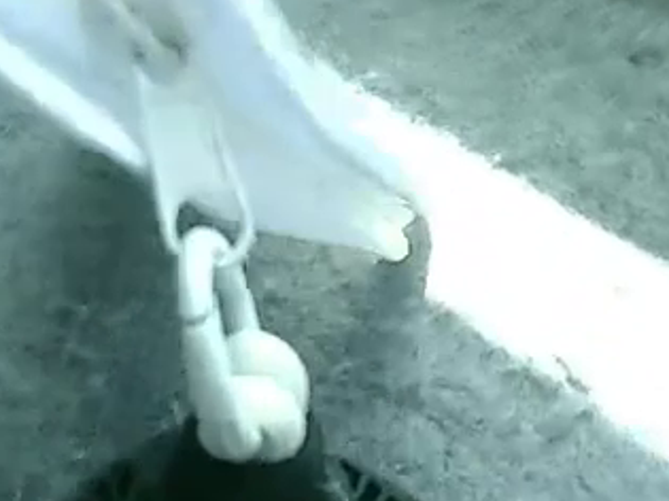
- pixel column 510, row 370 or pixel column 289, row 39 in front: pixel column 510, row 370
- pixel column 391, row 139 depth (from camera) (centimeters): 31.2
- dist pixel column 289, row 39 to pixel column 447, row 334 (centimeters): 12.2
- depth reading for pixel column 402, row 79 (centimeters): 32.6
